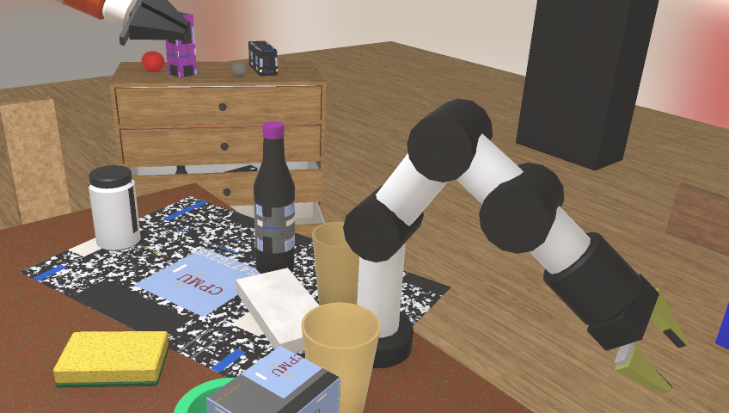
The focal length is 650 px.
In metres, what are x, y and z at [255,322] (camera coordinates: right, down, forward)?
(-0.147, 0.156, 0.883)

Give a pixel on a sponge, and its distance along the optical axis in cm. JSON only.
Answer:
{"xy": [112, 359], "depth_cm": 76.0}

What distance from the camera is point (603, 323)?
65.3 cm

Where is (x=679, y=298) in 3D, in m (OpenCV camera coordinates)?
(1.216, 0.353, 2.519)

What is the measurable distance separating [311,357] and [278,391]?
15.8 cm

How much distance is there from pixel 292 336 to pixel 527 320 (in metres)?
1.675

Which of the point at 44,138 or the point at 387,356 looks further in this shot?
the point at 44,138

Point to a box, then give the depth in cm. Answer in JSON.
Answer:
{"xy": [278, 306], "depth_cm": 87.8}

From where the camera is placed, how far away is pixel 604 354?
217.6cm

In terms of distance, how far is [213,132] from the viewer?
231.9cm

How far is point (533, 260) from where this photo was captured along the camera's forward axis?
2.738 meters

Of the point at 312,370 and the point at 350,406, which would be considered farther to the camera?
the point at 350,406

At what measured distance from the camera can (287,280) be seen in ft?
3.086

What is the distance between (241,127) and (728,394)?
1.814 m

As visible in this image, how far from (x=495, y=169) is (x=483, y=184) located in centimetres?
1.9

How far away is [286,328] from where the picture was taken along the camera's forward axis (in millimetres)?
835

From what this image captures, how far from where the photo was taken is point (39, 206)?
2493 mm

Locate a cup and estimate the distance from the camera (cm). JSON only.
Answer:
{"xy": [334, 265], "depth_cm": 86.1}

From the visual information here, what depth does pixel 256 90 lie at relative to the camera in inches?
90.07

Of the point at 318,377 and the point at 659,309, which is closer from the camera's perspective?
the point at 318,377
